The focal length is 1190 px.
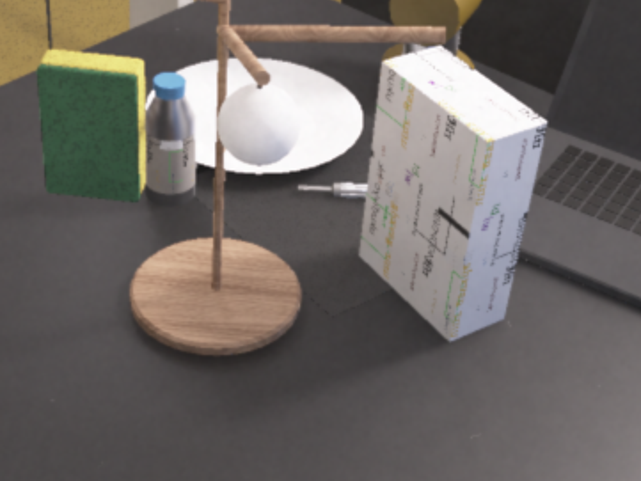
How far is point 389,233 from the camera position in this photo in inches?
42.75

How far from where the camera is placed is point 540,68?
1657 mm

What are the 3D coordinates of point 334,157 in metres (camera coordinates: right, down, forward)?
(0.015, -0.087, 1.237)

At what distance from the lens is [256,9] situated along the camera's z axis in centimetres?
153.8

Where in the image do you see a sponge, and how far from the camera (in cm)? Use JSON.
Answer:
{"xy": [93, 125], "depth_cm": 84.6}

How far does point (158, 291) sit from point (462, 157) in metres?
0.298

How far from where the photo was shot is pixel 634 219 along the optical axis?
120.5 cm

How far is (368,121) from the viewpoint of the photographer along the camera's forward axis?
4.398 feet

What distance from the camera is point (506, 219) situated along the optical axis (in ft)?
3.282

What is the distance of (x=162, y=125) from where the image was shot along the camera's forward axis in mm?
1130

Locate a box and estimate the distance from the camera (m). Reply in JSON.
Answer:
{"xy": [448, 189], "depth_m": 0.989}

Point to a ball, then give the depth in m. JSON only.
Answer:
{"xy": [258, 125], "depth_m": 0.787}

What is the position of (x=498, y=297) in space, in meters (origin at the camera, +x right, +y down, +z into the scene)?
(0.158, 0.051, 1.060)

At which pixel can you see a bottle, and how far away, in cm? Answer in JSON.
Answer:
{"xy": [171, 142], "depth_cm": 114.0}

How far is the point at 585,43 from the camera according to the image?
1.317 m
